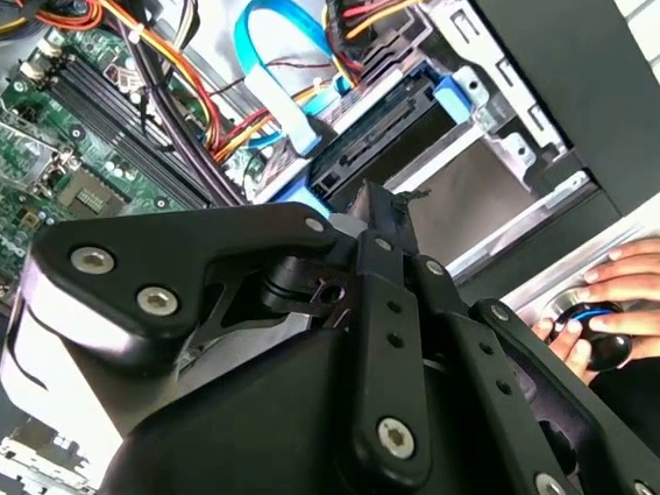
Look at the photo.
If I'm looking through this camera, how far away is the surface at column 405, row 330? The surface at column 405, row 330 sits about 9 centimetres away.
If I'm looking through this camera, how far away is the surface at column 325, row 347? The surface at column 325, row 347 sits about 8 centimetres away.
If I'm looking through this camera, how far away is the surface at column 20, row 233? The surface at column 20, row 233 sits about 37 centimetres away.
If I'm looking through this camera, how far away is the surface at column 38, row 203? The surface at column 38, row 203 sits about 36 centimetres away.
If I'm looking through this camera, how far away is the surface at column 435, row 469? The surface at column 435, row 469 sits about 7 centimetres away.
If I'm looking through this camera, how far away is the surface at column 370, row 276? The surface at column 370, row 276 sits about 10 centimetres away.
